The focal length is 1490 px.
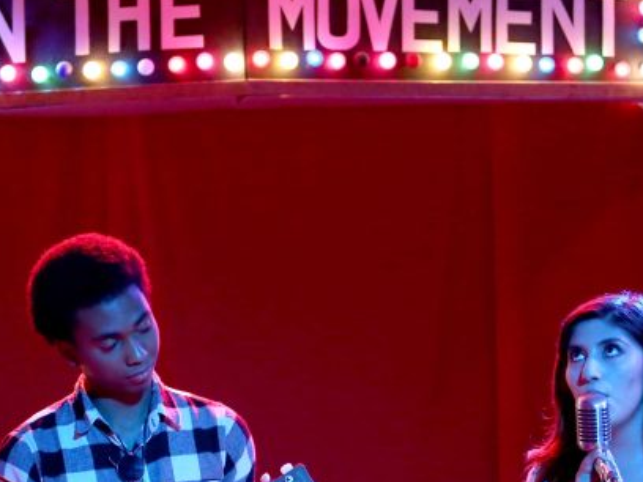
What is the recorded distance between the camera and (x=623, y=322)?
299 cm

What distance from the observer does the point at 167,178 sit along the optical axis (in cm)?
474

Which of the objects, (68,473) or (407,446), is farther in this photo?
(407,446)

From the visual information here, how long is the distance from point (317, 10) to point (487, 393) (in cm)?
130

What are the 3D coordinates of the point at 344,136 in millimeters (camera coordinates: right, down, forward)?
(72, -332, 4770)

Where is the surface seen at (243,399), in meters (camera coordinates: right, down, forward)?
(-0.25, 0.50, 4.72)

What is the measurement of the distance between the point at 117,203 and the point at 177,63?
1.75 ft

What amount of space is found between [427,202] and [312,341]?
571mm

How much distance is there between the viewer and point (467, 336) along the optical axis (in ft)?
15.4

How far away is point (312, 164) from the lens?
15.6 ft

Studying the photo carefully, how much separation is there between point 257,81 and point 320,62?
201 mm

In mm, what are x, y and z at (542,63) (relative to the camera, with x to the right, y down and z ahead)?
(671, -536, 4580)

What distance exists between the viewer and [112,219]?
15.5 feet

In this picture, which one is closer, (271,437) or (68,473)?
(68,473)

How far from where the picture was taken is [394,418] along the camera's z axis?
470cm

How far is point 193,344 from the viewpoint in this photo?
4733 millimetres

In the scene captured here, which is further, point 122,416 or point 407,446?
point 407,446

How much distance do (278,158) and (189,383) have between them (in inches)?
30.4

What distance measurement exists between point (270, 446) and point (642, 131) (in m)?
1.53

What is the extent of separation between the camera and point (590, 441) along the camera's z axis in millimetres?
2498

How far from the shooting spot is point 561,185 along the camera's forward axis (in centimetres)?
471
